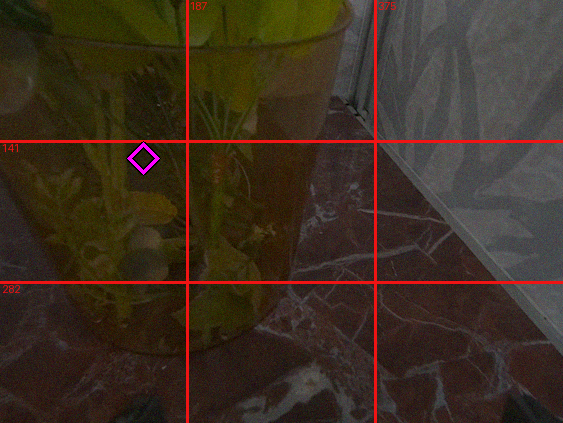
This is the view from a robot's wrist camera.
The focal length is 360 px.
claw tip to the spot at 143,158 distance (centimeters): 9.7
